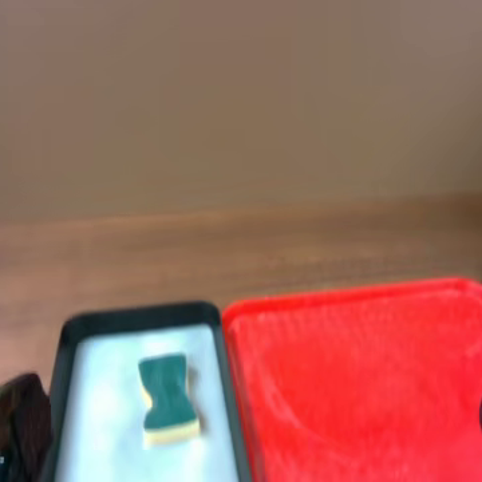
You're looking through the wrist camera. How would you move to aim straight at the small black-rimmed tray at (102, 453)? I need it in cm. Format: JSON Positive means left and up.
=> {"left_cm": 16.1, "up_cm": -30.0}
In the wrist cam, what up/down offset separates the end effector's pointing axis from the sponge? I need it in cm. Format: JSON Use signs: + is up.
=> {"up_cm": -27.7}
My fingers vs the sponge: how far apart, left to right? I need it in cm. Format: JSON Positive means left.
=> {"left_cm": 9.3}
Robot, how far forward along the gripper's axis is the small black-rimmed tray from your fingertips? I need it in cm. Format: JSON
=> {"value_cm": 21.8}
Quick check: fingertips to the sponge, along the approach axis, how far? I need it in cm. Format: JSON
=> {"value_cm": 23.4}
